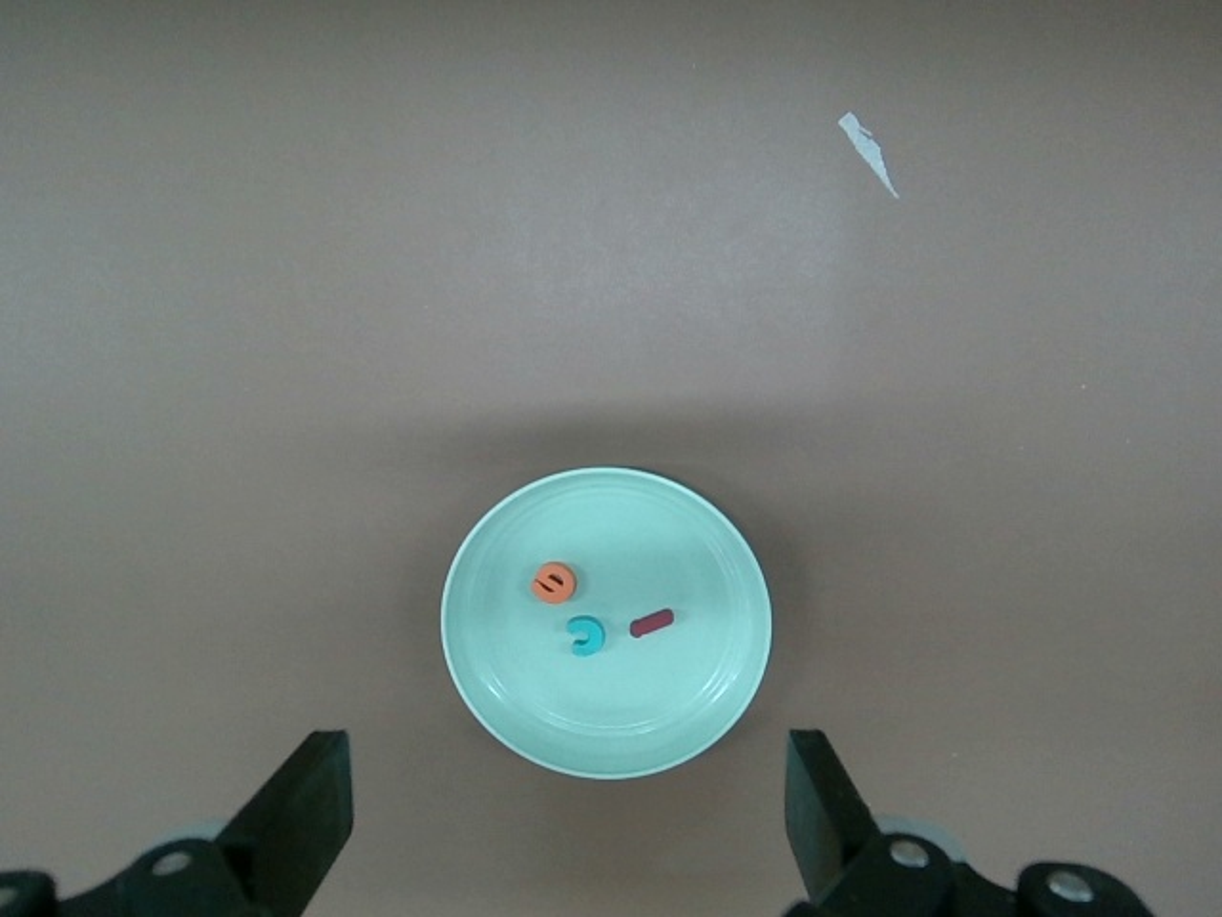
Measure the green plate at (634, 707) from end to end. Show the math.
Actual size ≈ 19.6 cm
Edges: (442, 623), (770, 623)
Apparent size = 770 − 442 = 328 px
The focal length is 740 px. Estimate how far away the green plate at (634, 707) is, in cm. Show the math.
Depth = focal length × actual size / apparent size = 740 × 19.6 / 328 = 44.2 cm
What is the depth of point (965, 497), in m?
0.445
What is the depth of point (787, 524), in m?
0.452
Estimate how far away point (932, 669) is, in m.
0.466
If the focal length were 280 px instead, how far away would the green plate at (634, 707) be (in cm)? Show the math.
Depth = focal length × actual size / apparent size = 280 × 19.6 / 328 = 16.7 cm
